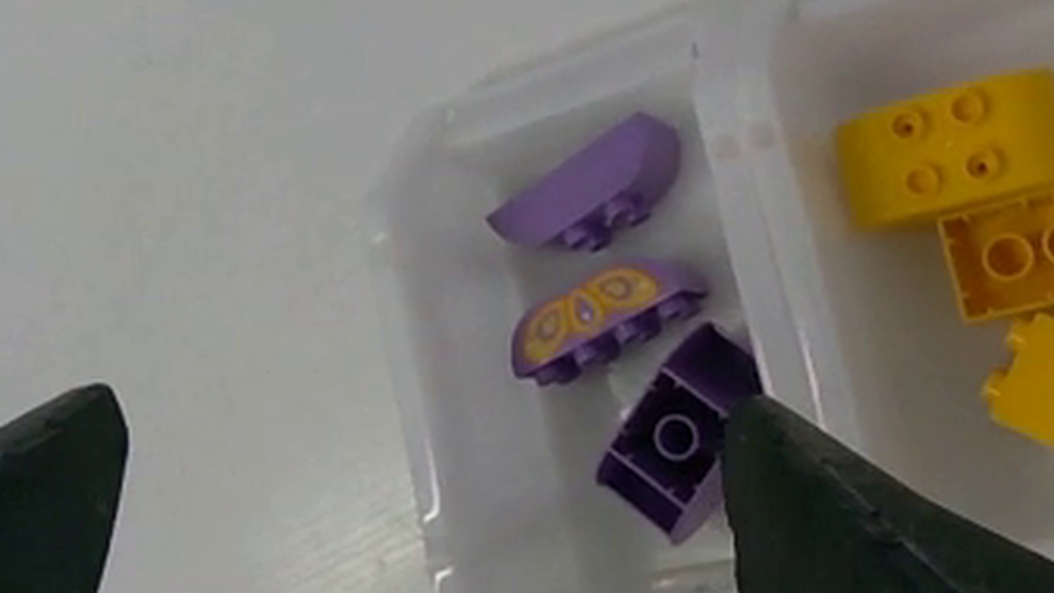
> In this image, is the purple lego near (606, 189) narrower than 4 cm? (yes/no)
Yes
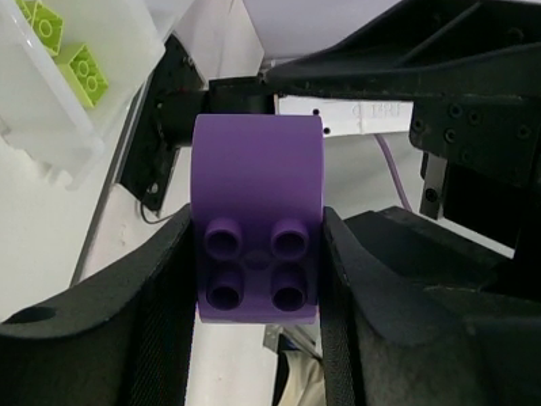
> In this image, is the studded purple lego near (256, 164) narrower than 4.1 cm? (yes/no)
Yes
